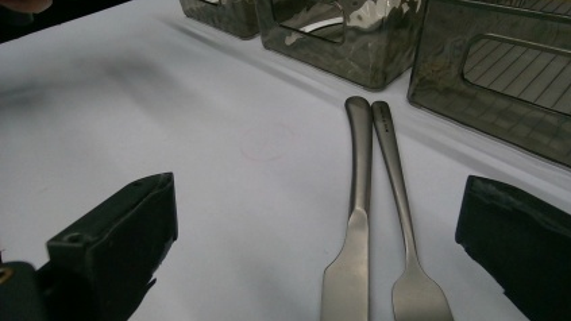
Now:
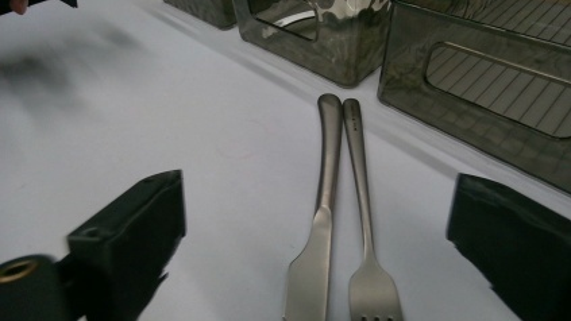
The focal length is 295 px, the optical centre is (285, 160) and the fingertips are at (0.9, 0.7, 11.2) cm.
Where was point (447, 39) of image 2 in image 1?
[489, 31]
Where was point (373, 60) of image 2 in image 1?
[401, 62]
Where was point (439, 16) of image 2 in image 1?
[480, 6]
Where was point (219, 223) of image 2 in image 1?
[244, 227]
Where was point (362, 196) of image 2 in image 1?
[400, 198]
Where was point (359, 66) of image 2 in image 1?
[387, 69]
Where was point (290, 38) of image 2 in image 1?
[315, 43]
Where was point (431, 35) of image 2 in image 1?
[470, 28]
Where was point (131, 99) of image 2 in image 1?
[153, 105]
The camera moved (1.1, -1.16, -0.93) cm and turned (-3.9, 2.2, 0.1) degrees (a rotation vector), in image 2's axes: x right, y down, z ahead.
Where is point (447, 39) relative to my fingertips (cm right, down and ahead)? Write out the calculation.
Same point in image 1: (489, 31)
Lens distortion: small
Corrected for the turn = (489, 31) rotated by (3.9, -2.2, -0.1) degrees = (479, 10)
Shift in x = 479 - 447 = 32 px
Pixels from centre = 479 - 285 = 194 px
Depth = (focal length * move right - pixels from centre * move ahead) / shift = (295 * 1.1 - 194 * (-0.93)) / 32 = (324.5 - (-180.42)) / 32 = 504.92 / 32 = 15.8 cm
Right of the camera ~ 8.8 cm
Down from the camera ~ -6.6 cm
Offset = (right, down, depth) - fingertips = (8.8, -6.6, 15.8) - (0.9, 0.7, 11.2) = (7.9, -7.3, 4.6) cm
Would closing now pinch that exact spot? no
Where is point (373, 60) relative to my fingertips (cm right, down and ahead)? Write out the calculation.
Same point in image 1: (401, 62)
Lens distortion: small
Corrected for the turn = (401, 62) rotated by (3.9, -2.2, -0.1) degrees = (391, 41)
Shift in y = 41 - 60 = -19 px
Pixels from centre = 41 - 160 = -119 px
Depth = (focal length * move down - pixels from centre * move ahead) / shift = (295 * (-1.16) - (-119) * (-0.93)) / (-19) = (-342.2 - 110.67) / (-19) = -452.87 / (-19) = 23.8 cm
Right of the camera = (x - centre x) * depth / focal length = (373 - 285) * 23.8 / 295 = 7.1 cm
Down from the camera = (y - centre y) * depth / focal length = (60 - 160) * 23.8 / 295 = -8.1 cm
Offset = (right, down, depth) - fingertips = (7.1, -8.1, 23.8) - (0.9, 0.7, 11.2) = (6.2, -8.8, 12.6) cm
Would closing now pinch that exact spot? no
